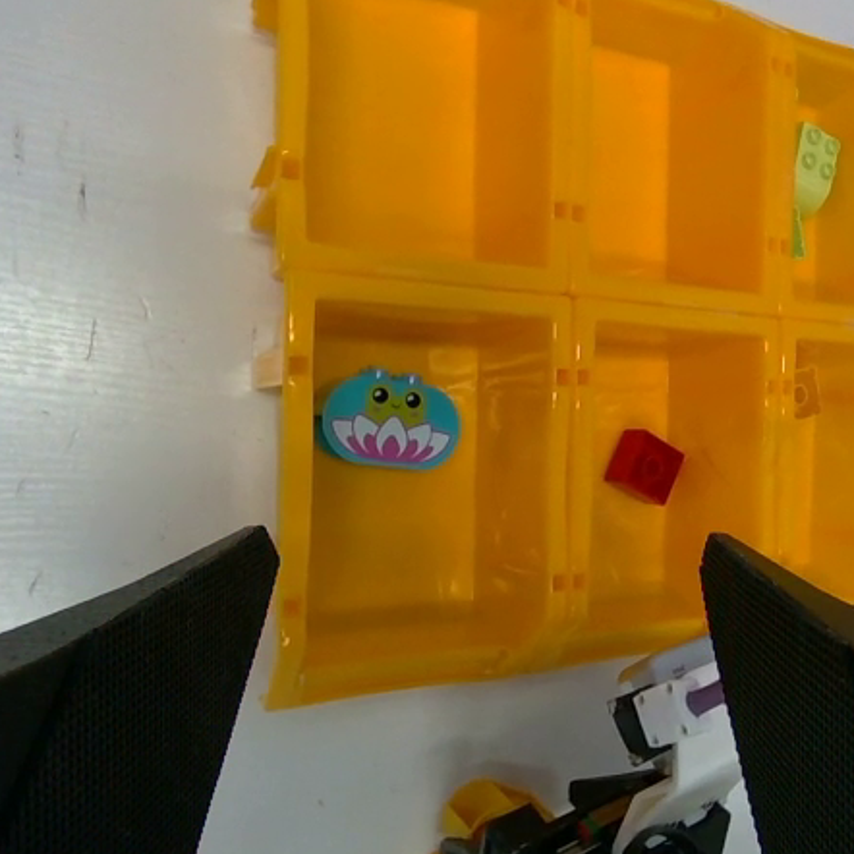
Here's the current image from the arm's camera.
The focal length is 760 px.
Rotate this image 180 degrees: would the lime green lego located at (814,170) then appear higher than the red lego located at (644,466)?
no

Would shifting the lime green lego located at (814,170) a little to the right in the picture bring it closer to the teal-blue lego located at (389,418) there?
no

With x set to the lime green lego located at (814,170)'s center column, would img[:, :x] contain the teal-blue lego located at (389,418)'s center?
yes

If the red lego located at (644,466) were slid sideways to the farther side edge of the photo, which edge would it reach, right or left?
left

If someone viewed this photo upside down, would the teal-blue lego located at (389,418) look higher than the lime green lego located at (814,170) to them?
yes

